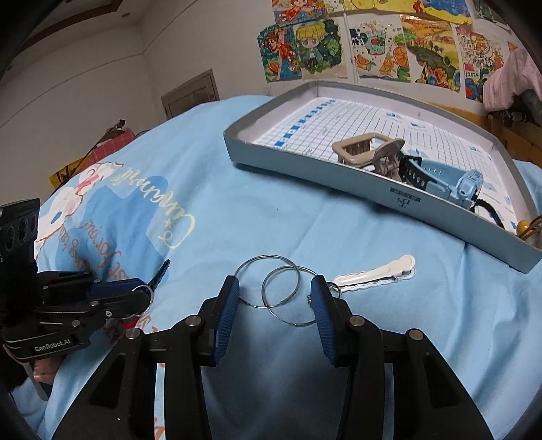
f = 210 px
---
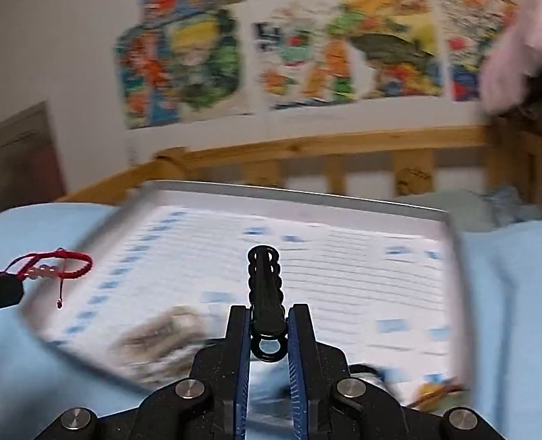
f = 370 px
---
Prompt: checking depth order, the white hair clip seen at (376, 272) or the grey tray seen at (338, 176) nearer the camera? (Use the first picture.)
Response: The white hair clip, I think.

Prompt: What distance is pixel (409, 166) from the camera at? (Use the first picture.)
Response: Around 5.6 inches.

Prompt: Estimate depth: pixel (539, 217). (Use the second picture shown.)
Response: Approximately 25.2 inches.

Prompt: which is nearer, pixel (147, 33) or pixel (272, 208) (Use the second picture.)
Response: That's pixel (272, 208).

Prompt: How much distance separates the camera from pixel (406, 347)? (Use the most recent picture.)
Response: I'd estimate 9.8 inches.

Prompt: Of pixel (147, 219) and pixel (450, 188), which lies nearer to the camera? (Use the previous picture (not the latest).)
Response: The nearer one is pixel (450, 188).

